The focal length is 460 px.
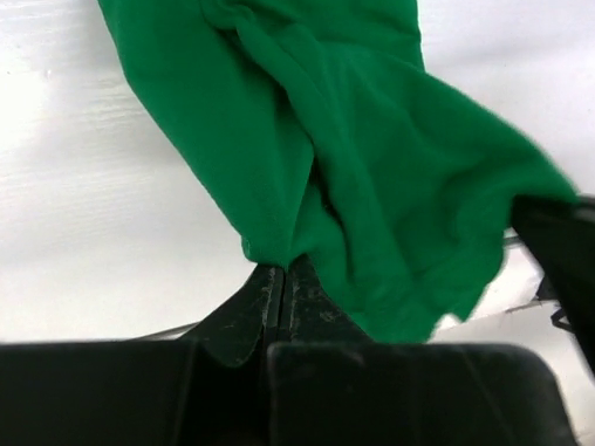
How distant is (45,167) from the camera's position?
23.0 centimetres

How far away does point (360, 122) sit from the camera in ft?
0.620

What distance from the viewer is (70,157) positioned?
231 mm

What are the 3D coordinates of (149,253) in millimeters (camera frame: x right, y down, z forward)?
(-90, 18, 280)

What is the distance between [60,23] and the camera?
0.645 feet

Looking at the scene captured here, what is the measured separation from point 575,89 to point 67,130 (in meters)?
0.334

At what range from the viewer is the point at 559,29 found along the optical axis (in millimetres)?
288

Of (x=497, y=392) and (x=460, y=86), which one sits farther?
(x=460, y=86)

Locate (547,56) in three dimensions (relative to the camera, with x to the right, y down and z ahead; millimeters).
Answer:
(168, -111, 297)

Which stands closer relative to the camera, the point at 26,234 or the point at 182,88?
the point at 182,88

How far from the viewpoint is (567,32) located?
29.1 centimetres

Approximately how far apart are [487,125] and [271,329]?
144mm

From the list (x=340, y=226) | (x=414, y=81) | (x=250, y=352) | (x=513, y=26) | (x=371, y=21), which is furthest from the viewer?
(x=513, y=26)

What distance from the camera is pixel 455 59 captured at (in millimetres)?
274

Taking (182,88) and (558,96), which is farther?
(558,96)

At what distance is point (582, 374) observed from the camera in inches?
25.06

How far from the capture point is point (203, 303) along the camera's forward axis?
318mm

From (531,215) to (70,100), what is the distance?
0.691 feet

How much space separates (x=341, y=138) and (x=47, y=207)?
164mm

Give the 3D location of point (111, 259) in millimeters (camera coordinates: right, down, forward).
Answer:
(-110, 21, 273)

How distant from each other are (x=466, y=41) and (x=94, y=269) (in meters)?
0.261

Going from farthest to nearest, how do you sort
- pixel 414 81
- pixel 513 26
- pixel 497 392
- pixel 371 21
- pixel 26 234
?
pixel 513 26 → pixel 26 234 → pixel 371 21 → pixel 414 81 → pixel 497 392

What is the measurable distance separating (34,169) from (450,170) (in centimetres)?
19.9
